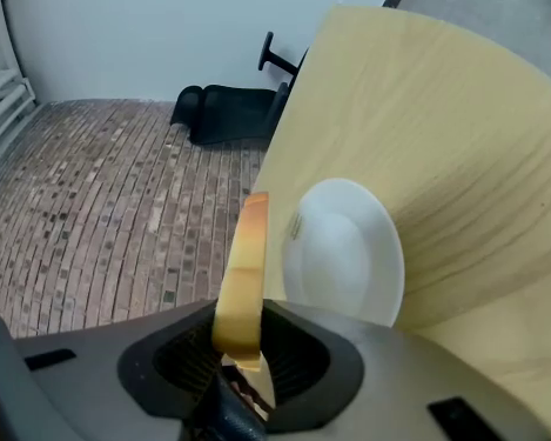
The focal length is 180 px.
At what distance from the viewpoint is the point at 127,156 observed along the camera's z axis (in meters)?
0.730

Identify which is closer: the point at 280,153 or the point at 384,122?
the point at 384,122

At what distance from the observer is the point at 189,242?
68.0cm

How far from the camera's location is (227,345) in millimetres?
80

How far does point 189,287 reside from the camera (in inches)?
23.79

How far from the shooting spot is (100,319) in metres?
0.405

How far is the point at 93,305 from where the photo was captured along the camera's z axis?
41.2 centimetres

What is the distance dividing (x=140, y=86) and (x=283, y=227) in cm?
151.9

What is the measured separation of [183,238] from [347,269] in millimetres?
697

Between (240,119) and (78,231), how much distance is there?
995mm

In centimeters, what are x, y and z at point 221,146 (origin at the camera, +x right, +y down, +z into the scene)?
(-32.1, -45.9, 100.5)

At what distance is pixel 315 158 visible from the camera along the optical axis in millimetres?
205

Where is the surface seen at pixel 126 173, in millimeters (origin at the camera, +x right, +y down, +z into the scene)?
(-747, -244, 689)

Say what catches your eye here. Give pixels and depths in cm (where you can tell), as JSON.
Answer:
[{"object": "plate", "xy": [347, 255], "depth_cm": 14.4}, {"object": "black chair", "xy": [224, 113], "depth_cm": 90.6}, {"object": "bread", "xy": [244, 273]}]

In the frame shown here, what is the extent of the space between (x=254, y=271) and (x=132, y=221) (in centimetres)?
78.5

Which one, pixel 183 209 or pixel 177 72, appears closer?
pixel 183 209

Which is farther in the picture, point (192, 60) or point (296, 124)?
point (192, 60)

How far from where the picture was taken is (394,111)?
0.108m
